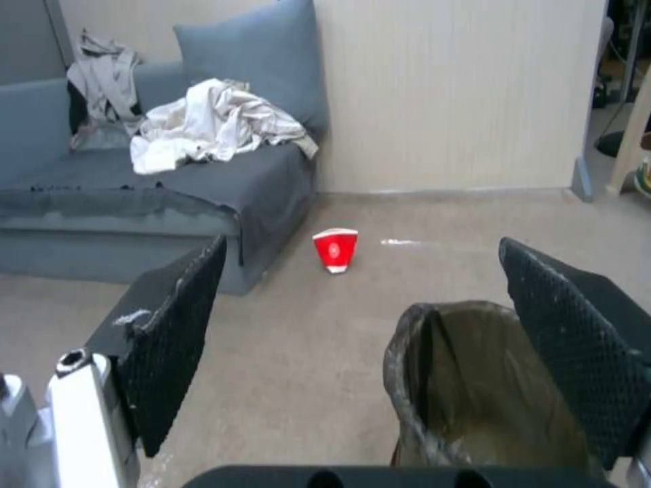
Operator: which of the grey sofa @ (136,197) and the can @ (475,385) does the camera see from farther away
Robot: grey sofa
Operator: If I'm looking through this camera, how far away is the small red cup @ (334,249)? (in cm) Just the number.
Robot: 111.2
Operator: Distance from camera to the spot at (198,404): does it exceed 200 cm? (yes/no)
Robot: No
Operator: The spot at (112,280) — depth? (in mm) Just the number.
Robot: 1214
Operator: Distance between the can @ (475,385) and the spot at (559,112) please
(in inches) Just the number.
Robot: 47.5
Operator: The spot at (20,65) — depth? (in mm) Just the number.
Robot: 1550
